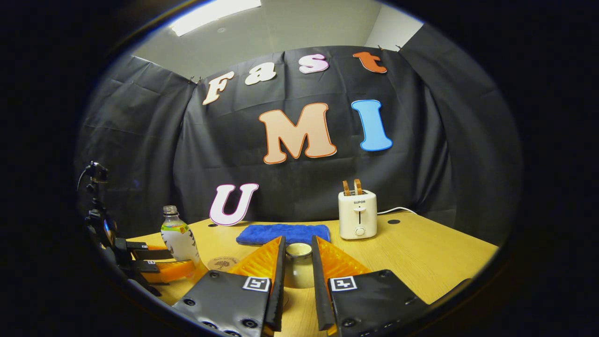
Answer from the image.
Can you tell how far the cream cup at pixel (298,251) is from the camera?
4.9 in
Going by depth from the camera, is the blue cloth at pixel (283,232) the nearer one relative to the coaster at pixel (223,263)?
no
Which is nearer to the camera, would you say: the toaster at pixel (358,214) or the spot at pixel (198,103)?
the toaster at pixel (358,214)
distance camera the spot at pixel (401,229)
16.6 in
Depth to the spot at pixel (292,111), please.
30.0 in
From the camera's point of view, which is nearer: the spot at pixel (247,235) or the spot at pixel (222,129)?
the spot at pixel (247,235)
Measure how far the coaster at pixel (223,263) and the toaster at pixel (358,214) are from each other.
17.0 in
